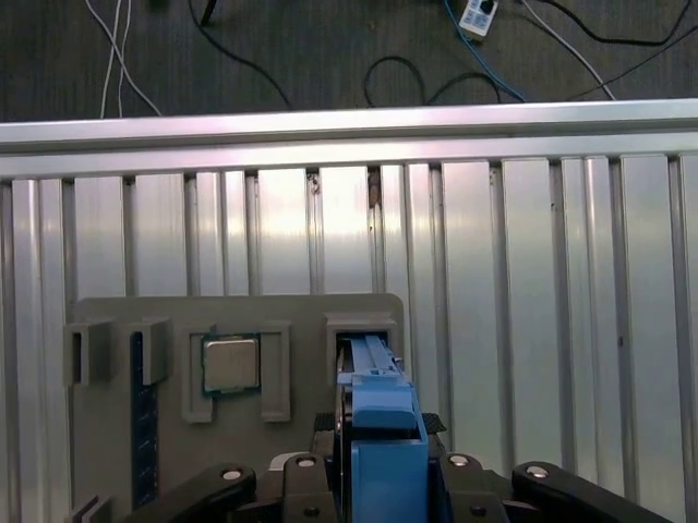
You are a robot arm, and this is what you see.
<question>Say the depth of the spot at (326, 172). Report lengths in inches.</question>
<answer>11.2 in</answer>
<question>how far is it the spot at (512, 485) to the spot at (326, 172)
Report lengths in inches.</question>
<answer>8.5 in</answer>
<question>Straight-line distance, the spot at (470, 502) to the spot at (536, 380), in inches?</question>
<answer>8.4 in</answer>
